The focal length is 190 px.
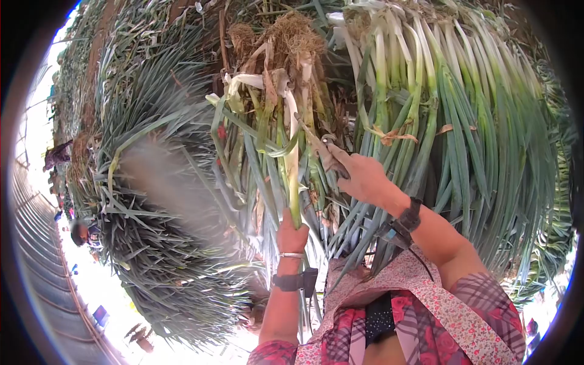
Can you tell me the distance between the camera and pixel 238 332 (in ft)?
4.122

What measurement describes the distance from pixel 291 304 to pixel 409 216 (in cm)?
29.7

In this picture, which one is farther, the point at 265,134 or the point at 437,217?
the point at 265,134

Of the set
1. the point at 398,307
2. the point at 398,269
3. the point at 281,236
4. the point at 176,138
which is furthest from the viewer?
the point at 176,138

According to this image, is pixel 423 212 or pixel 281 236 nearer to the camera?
pixel 423 212

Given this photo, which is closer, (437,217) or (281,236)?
(437,217)

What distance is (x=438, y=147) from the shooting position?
0.413 meters

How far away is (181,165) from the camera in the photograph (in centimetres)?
70.4

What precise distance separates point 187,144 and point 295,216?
0.659 metres

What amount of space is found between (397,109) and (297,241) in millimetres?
439

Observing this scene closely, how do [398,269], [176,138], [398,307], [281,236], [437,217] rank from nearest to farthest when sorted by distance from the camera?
[398,307]
[437,217]
[281,236]
[398,269]
[176,138]

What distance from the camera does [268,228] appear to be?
2.085ft

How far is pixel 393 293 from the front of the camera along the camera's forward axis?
254 millimetres

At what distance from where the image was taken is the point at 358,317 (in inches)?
9.65

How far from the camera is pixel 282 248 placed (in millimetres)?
400

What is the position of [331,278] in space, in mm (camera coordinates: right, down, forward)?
(115, 315, 594)

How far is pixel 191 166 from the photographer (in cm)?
71.6

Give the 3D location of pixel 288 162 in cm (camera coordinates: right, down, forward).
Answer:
(-2.6, -6.2, 45.1)

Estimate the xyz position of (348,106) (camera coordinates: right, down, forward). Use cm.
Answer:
(23.5, -38.4, 80.0)

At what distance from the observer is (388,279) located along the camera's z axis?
41.4cm

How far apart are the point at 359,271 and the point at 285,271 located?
0.385 meters

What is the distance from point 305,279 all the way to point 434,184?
439 millimetres

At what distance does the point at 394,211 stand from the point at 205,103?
747mm
